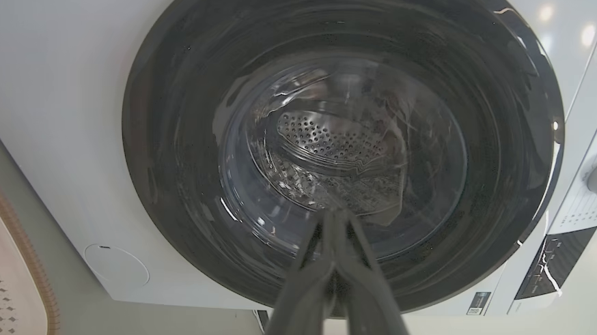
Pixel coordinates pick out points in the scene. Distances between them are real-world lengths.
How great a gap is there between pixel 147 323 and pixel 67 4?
26.56 inches

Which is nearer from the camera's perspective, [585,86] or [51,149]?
[585,86]

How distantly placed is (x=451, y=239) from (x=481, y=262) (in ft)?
0.15

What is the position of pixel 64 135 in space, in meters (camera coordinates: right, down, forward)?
(-0.290, -0.040, 0.439)

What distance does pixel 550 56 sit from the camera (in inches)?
10.91

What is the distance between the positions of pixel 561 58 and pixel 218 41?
32.0 cm

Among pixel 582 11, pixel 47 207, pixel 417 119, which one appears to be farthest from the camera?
pixel 47 207

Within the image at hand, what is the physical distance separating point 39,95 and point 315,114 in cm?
32.5

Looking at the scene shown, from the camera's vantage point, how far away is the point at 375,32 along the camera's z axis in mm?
287

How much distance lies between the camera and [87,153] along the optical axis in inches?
17.66

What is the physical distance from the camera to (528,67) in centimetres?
26.7

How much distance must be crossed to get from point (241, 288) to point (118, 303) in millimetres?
354

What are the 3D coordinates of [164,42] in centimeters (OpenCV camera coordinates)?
(-12.2, -11.4, 31.5)

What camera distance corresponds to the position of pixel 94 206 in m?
0.51

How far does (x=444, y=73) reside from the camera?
11.78 inches

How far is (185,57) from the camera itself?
32.3cm

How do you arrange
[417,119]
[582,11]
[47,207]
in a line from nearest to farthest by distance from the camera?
[582,11], [417,119], [47,207]

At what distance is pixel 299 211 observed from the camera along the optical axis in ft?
1.58

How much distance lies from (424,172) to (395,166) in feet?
0.12

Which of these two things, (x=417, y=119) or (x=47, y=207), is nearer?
(x=417, y=119)

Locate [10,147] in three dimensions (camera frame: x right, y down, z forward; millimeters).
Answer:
(-385, -27, 472)

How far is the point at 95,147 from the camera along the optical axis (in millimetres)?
439
